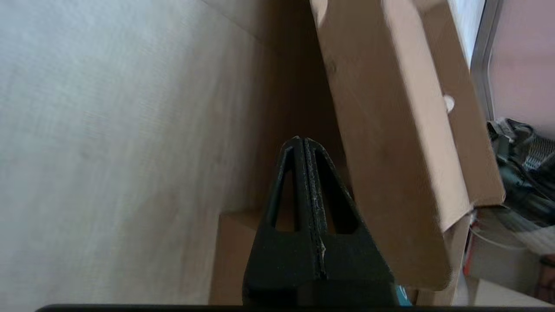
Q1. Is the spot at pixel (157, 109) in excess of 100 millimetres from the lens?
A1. yes

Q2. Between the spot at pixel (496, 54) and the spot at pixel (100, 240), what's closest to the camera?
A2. the spot at pixel (100, 240)

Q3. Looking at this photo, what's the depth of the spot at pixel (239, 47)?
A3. around 228 millimetres

